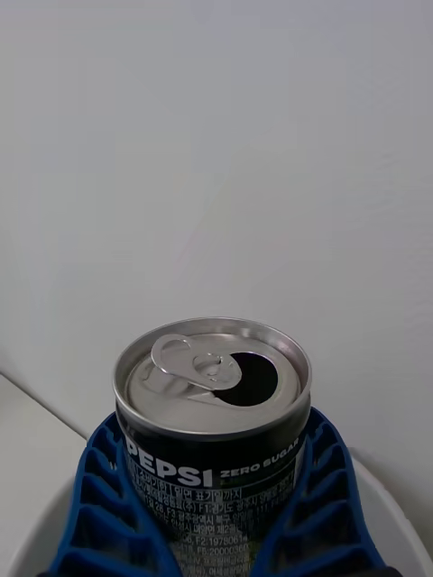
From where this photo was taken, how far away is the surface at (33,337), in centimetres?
47.5
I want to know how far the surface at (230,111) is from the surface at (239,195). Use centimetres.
4.3
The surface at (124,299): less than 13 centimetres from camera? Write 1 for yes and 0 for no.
0
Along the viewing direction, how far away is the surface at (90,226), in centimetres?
29.4
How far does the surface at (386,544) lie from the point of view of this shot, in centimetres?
18.4
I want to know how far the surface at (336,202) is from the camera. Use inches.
6.7
